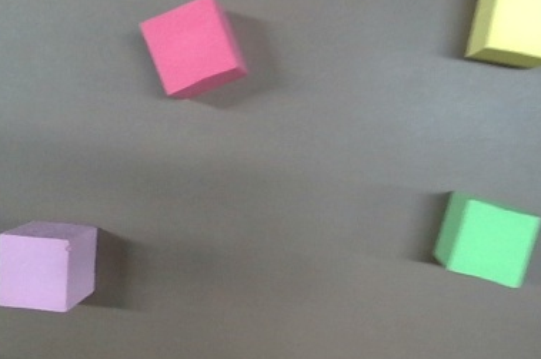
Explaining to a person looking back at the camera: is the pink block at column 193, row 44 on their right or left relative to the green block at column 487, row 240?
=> right
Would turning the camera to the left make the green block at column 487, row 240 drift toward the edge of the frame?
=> yes
